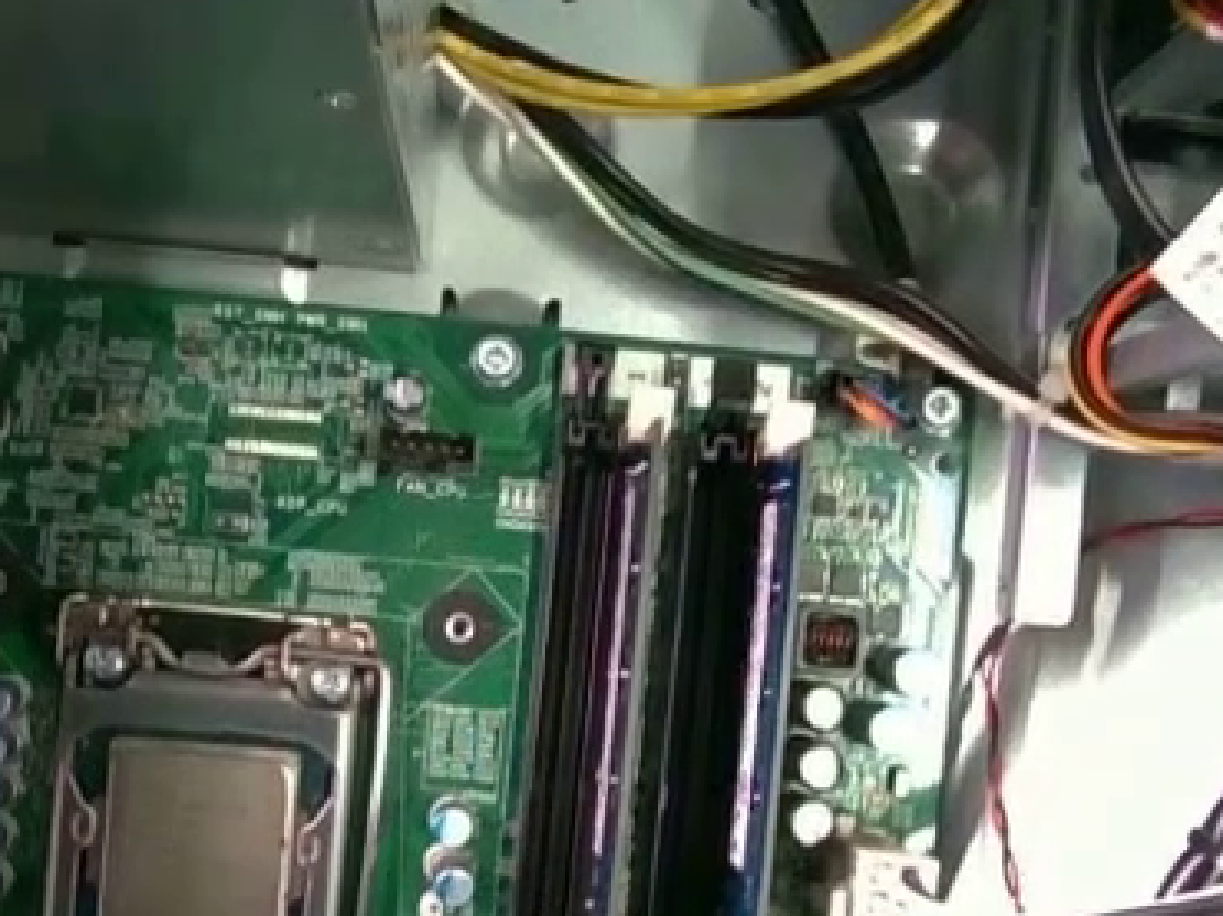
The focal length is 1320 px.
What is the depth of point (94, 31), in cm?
13.3
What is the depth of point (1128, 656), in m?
0.232
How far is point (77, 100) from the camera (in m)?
0.155
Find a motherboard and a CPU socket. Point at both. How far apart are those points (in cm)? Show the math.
Motherboard: at (97, 752), depth ≈ 20.5 cm
CPU socket: at (219, 742), depth ≈ 20.6 cm
Offset in the image plane ≈ 1.9 cm
Depth offset = 20.6 - 20.5 = 0.1 cm
Straight-line distance = sqrt(offset in the image plane^2 + depth offset^2) = sqrt(1.9^2 + 0.1^2) = 1.9 cm
